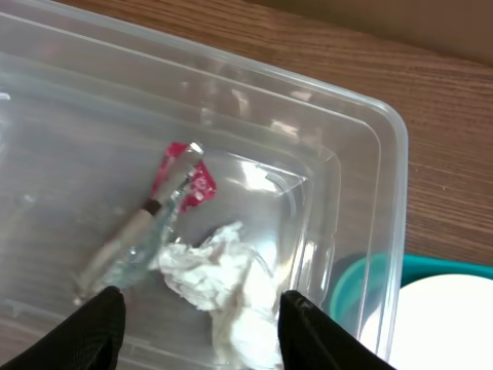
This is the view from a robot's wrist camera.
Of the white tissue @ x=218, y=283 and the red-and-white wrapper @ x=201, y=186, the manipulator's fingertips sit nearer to the white tissue.
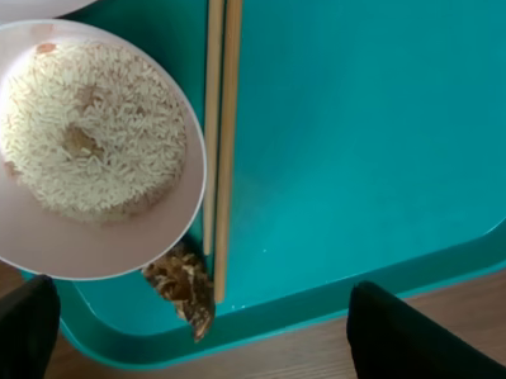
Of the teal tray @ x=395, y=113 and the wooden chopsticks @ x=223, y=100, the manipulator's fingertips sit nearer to the wooden chopsticks.
